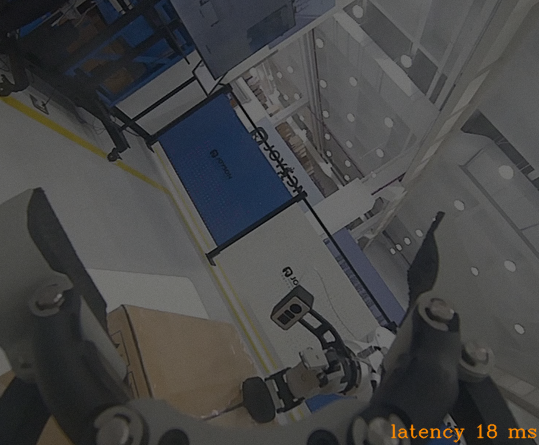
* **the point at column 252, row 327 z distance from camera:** 3.3m
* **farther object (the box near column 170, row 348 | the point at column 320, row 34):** the point at column 320, row 34
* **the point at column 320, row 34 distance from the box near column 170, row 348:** 6.3m
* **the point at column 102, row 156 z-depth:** 2.5m
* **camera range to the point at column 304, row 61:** 5.8m
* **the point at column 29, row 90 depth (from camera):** 2.0m
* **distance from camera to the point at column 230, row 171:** 3.5m
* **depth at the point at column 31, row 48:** 2.0m
